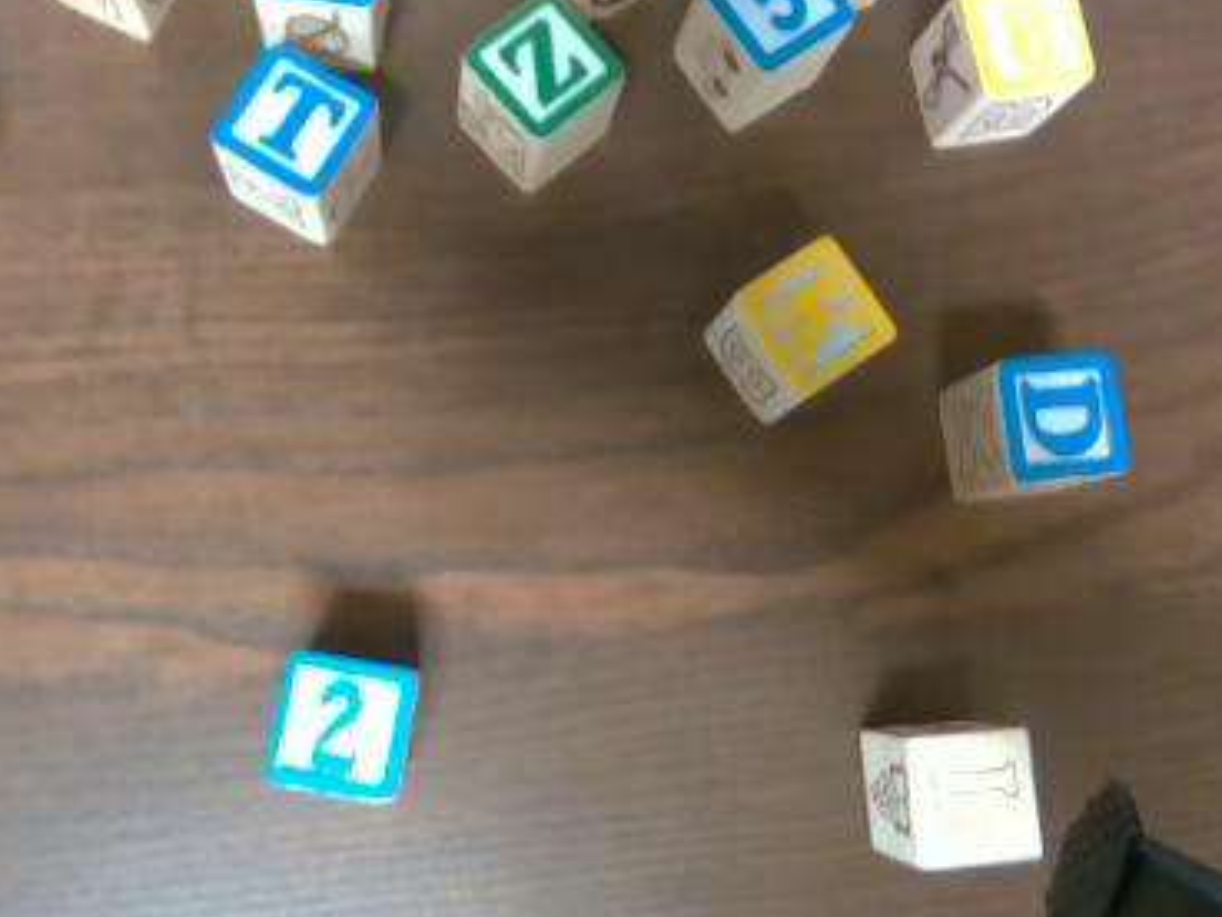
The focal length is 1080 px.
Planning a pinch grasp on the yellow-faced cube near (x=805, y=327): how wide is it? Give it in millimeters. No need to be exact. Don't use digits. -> forty millimetres
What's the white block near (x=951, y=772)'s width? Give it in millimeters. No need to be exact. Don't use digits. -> thirty-nine millimetres
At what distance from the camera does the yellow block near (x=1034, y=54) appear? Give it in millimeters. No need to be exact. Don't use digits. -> two hundred seventy-two millimetres
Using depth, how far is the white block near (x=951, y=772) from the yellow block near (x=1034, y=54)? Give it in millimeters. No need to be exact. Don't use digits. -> one hundred eighty-two millimetres
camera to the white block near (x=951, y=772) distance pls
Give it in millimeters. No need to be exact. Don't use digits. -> two hundred fifty-one millimetres
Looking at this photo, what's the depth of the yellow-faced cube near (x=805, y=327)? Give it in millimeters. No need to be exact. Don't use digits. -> two hundred sixty millimetres
